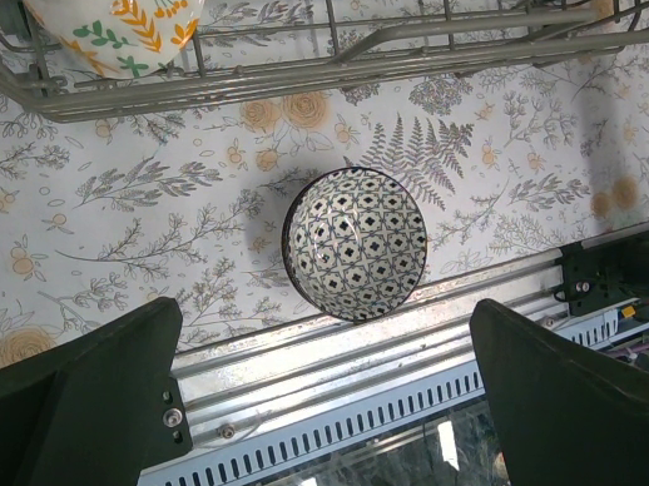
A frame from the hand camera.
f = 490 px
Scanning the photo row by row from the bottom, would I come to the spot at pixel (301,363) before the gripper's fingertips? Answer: Yes
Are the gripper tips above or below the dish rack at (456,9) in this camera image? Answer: Below
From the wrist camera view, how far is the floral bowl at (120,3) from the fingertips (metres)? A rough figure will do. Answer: 0.22 m
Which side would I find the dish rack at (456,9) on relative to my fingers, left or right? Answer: Right
